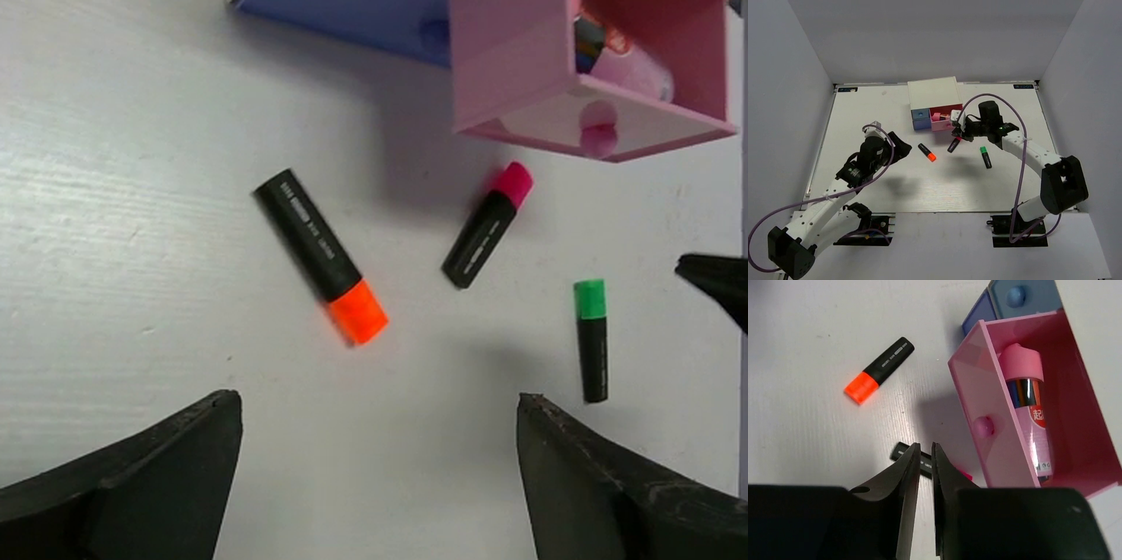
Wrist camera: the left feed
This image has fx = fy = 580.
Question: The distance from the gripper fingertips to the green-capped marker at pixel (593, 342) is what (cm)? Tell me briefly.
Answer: Straight-line range from the fingertips to the green-capped marker at pixel (593, 342): 37.4 cm.

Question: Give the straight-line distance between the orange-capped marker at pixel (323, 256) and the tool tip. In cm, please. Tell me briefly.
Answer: Right now, the orange-capped marker at pixel (323, 256) is 18.3 cm from the gripper tips.

